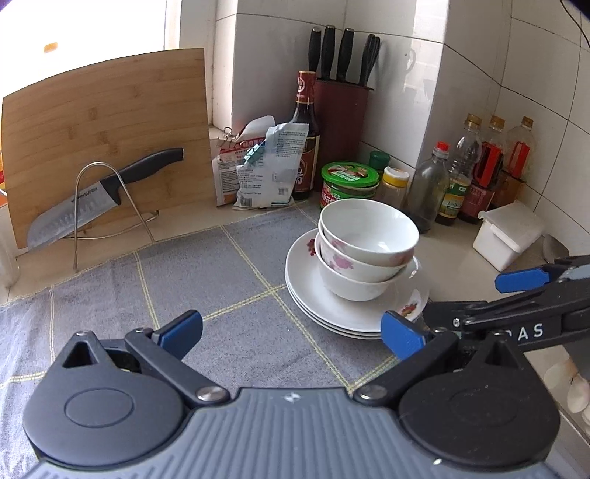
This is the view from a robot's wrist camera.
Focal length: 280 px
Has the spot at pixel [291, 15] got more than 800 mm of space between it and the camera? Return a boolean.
false

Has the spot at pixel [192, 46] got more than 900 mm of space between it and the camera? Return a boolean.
false

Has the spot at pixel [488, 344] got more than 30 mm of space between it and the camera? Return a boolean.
true

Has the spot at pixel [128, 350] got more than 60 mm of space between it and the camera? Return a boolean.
true

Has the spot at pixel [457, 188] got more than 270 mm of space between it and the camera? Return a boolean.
true

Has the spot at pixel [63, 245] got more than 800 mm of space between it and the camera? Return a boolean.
false

